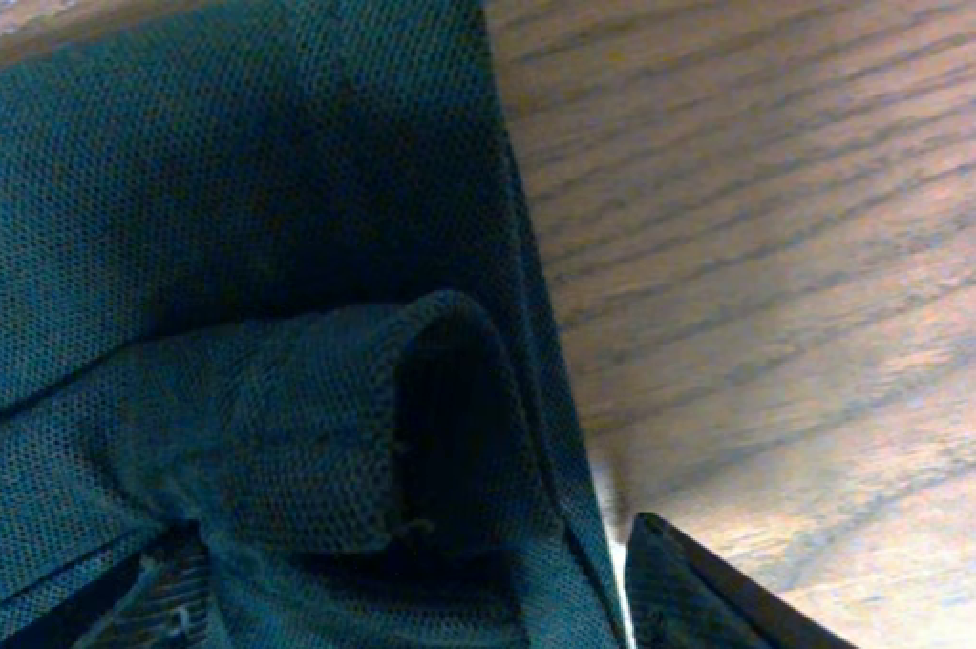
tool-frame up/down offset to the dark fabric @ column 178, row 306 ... Up by 39 millimeters
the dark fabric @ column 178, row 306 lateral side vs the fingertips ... Left
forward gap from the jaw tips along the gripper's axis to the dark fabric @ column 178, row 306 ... 11 millimeters
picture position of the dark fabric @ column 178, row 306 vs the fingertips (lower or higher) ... Higher
